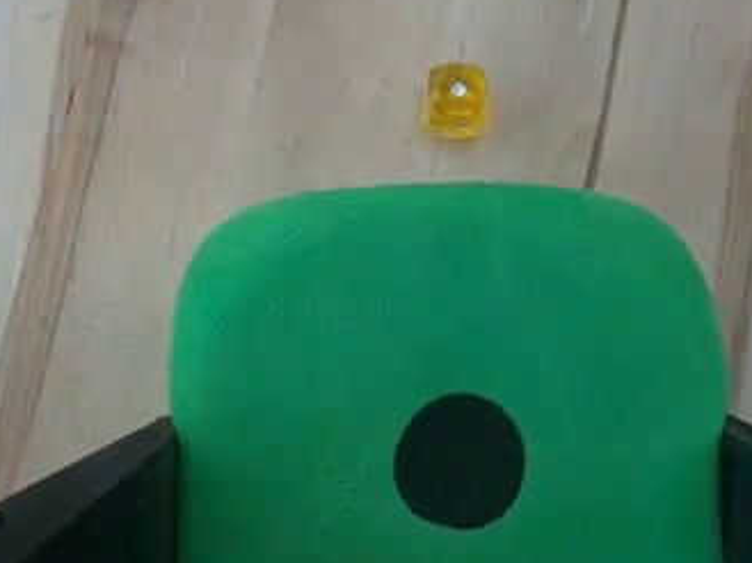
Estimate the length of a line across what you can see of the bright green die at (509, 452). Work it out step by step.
Actual span ≈ 7.2 cm
Edges: (181, 452), (716, 452)
Span in pixels = 716 − 181 = 535 px
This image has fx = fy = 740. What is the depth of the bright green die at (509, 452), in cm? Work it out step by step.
Depth = focal length × actual span ÷ span in pixels = 740 × 7.2 ÷ 535 = 10.0 cm
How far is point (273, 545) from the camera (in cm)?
9.4
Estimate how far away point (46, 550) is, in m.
0.07
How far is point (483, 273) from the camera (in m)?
0.10
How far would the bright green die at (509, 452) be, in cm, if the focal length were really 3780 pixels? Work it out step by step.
Depth = focal length × actual span ÷ span in pixels = 3780 × 7.2 ÷ 535 = 50.9 cm
